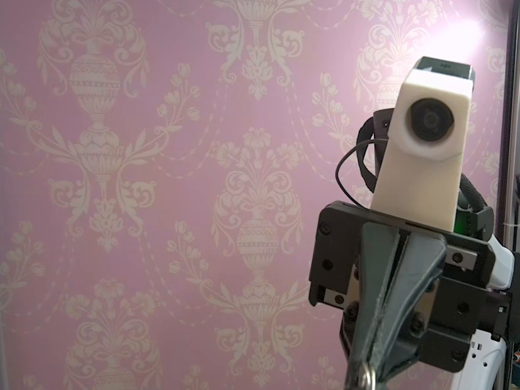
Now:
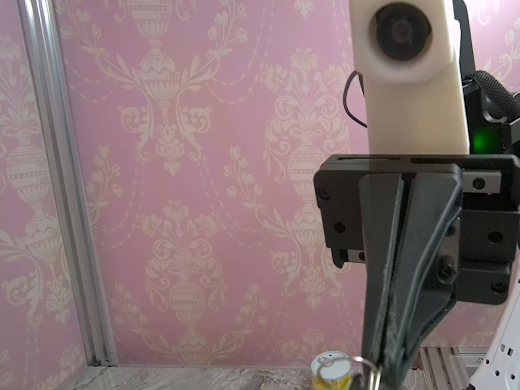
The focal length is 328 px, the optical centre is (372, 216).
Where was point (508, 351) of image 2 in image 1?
out of view
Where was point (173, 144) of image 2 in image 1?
[110, 219]
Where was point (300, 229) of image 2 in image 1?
[249, 303]
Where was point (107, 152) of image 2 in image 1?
[29, 227]
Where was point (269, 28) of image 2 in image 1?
[222, 108]
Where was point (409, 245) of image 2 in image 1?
moved
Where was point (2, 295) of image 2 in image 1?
out of view
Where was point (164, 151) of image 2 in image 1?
[99, 226]
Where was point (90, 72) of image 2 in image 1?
[18, 144]
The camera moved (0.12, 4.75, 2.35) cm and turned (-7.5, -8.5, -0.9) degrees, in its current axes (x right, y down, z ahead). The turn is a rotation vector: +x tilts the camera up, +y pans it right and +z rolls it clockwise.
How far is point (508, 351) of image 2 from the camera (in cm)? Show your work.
Match in image 1: out of view, so can't triangulate
Depth ~ 41.4 cm
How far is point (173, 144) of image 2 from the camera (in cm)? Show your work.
Match in image 1: (110, 219)
Lens distortion: small, but non-square pixels can throw off triangulation
Depth ~ 65.4 cm
